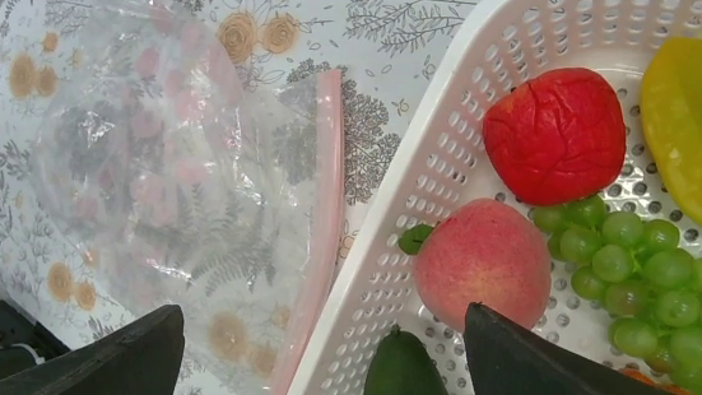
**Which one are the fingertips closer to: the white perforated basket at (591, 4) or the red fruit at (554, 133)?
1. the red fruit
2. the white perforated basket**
1

